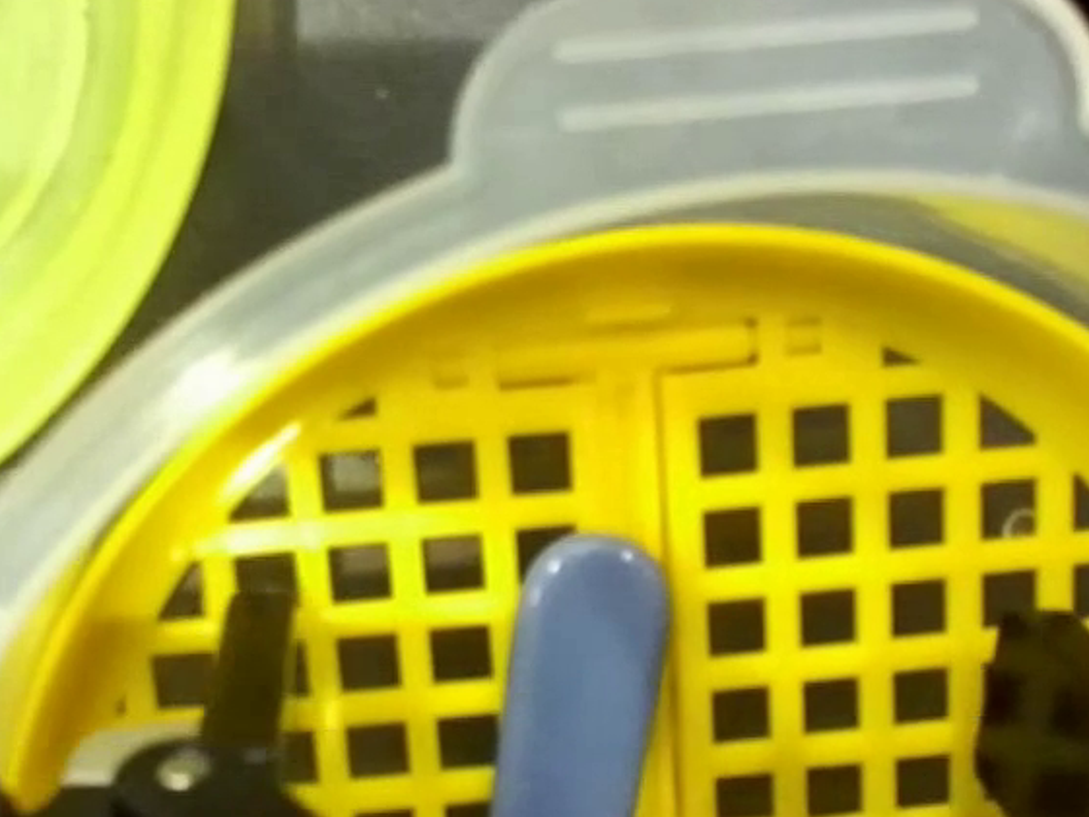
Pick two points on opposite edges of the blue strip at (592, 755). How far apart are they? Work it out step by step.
Real size: about 1.7 cm
Edges: (498, 741), (644, 764)
Size in pixels = sqrt((644 - 498)^2 + (764 - 741)^2) = 148 px
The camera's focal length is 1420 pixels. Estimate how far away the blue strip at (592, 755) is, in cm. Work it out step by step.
Distance = focal length * real size / size in pixels = 1420 * 1.7 / 148 = 16.3 cm
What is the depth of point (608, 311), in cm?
15.6
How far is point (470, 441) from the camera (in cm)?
16.0
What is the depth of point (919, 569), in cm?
16.8
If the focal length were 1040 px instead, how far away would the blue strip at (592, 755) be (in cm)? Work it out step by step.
Distance = focal length * real size / size in pixels = 1040 * 1.7 / 148 = 11.9 cm
